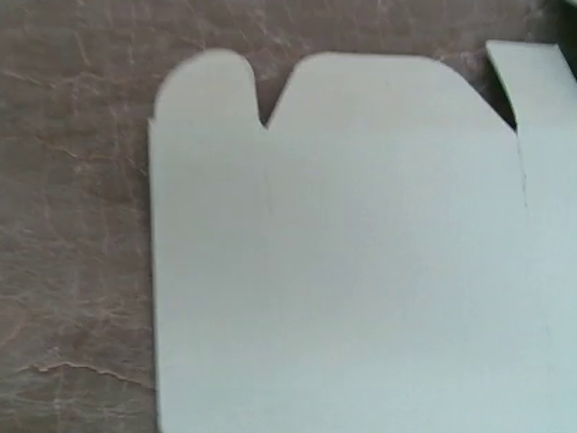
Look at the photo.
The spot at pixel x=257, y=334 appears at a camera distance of 19.2 centimetres.
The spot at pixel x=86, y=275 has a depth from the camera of 17.8 centimetres.
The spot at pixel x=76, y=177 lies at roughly 18.5 centimetres from the camera.
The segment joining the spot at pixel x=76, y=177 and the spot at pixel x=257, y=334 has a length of 8.2 centimetres.
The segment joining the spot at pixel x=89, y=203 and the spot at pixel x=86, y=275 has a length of 2.5 centimetres.
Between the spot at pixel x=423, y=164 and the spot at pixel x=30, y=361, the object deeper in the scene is the spot at pixel x=423, y=164.
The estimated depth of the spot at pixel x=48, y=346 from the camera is 17.0 centimetres.
